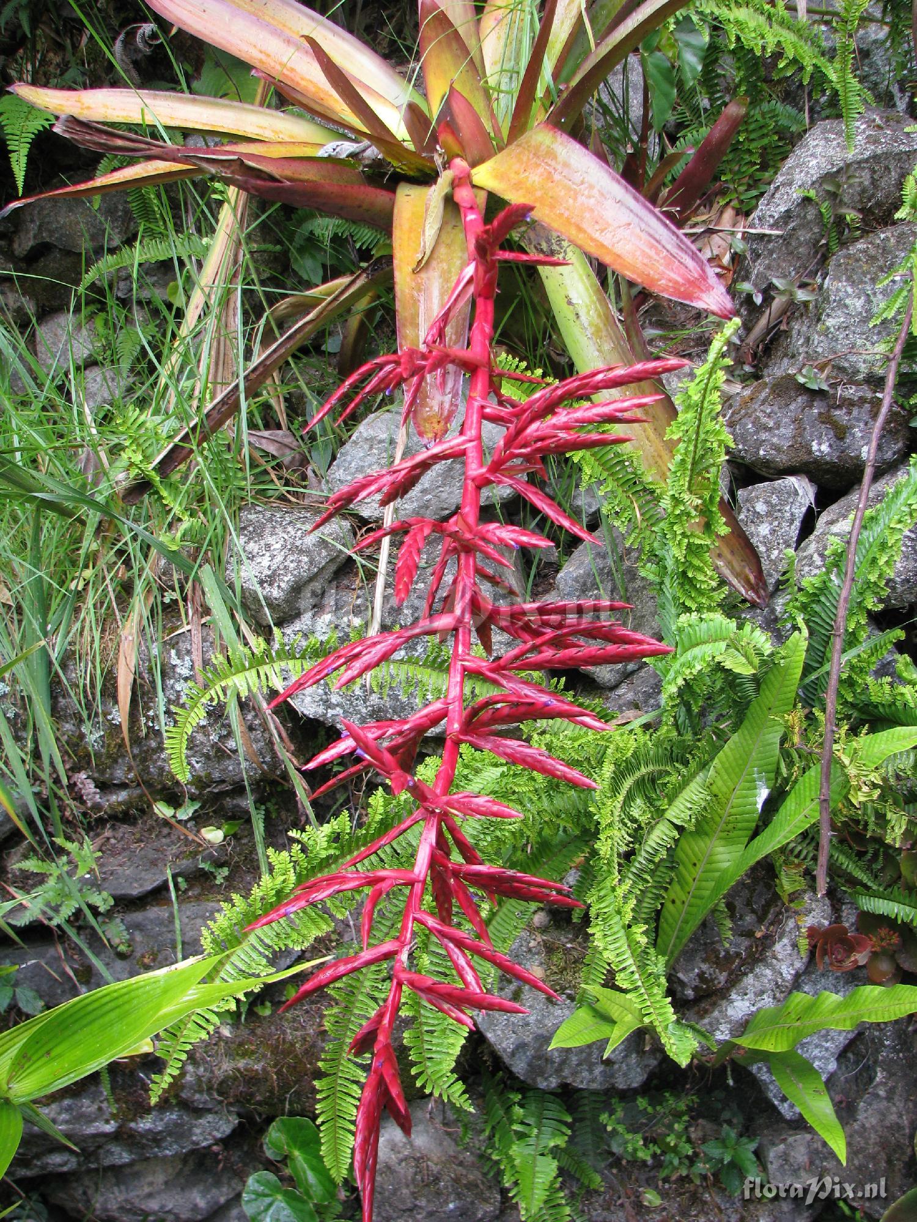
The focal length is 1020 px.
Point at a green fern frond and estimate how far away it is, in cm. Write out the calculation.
Location: (236, 685)
Edge pixels: (165, 739), (313, 636)
Apparent span = sqrt((313 - 165)^2 + (739 - 636)^2) = 180 px
Real span ≈ 15.2 cm
Distance = focal length * real span / apparent span = 1020 * 15.2 / 180 = 86.1 cm
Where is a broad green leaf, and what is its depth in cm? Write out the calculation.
Location: (730, 804)
Edge pixels: (666, 960), (801, 635)
Apparent span = sqrt((801 - 666)^2 + (960 - 635)^2) = 352 px
Real span ≈ 28.3 cm
Distance = focal length * real span / apparent span = 1020 * 28.3 / 352 = 82.0 cm
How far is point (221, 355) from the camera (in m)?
1.166
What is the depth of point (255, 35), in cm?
99.9
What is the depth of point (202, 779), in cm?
105.5
